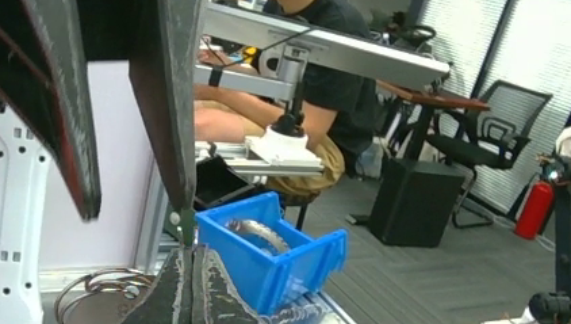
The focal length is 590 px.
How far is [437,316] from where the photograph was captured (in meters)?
2.695

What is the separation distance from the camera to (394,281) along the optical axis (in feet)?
9.601

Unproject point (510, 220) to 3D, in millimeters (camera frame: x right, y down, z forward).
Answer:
(1531, 410, 4276)

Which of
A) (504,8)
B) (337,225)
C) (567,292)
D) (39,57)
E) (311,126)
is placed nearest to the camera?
(39,57)

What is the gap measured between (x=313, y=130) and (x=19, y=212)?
3.993ft

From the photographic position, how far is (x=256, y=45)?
941 millimetres

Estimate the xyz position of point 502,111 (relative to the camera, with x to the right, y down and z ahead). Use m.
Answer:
(1.418, -0.326, 4.143)

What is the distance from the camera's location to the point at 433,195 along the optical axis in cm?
338.9

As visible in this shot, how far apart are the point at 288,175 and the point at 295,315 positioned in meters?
0.632

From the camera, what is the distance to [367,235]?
11.158ft

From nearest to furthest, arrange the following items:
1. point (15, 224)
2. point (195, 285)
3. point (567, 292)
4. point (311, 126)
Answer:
point (195, 285), point (15, 224), point (567, 292), point (311, 126)

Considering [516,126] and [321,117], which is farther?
[516,126]

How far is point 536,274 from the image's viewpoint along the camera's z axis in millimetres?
3498

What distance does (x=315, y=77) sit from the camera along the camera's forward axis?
1621mm

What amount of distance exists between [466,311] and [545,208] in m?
1.565

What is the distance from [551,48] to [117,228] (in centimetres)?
407.8

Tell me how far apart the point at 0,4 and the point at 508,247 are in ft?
12.969

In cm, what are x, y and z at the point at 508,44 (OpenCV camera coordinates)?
(157.6, -84.2, 451.8)

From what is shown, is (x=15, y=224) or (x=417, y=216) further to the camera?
(x=417, y=216)

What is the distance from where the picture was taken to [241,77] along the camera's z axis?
0.943 metres

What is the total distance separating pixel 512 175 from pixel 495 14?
1.205 metres

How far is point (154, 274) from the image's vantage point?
0.894m

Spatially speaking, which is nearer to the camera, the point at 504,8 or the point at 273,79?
the point at 273,79
